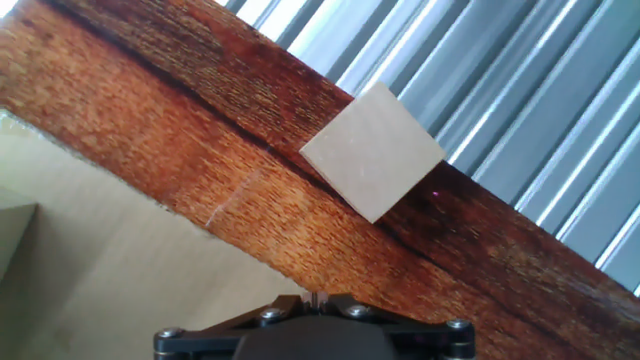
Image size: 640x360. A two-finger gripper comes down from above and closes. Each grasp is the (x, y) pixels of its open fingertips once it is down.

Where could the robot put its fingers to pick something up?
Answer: [[314, 196], [410, 107]]

